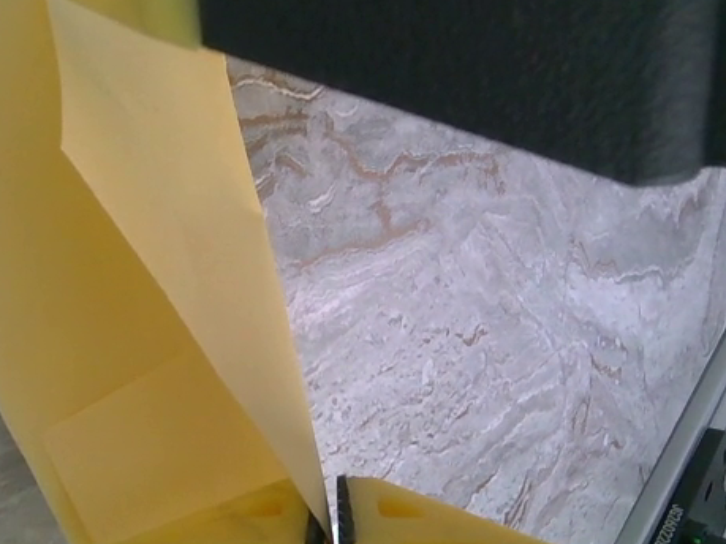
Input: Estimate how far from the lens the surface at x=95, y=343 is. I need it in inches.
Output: 3.7 in
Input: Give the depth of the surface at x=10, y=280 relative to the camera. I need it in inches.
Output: 3.3 in
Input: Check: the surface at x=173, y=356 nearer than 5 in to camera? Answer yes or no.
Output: yes
